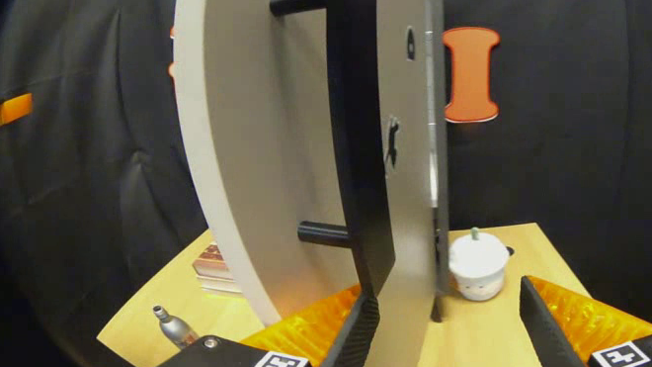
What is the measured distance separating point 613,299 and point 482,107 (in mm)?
458

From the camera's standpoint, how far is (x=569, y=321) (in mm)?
76

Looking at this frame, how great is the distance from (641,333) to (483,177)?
0.35 meters

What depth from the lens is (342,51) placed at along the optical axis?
76 mm

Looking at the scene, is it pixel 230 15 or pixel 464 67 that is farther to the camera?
pixel 464 67

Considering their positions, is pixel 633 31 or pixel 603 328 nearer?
pixel 603 328

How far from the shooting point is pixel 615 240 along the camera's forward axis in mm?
341

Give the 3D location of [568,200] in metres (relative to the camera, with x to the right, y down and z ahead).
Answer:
(0.347, 0.041, 0.361)

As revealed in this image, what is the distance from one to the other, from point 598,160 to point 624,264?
0.709 feet

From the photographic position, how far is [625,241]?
1.040 ft

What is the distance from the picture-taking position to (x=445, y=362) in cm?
24.0

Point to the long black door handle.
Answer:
(356, 113)

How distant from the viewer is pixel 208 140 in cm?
8.3

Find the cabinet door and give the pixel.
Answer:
[272, 104]

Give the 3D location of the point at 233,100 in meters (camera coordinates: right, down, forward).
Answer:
(-0.028, -0.025, 0.086)

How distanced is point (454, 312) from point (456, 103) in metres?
0.28

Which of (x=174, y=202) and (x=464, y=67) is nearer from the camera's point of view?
(x=464, y=67)

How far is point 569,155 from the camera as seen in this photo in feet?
1.09

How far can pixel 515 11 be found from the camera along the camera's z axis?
0.27 m
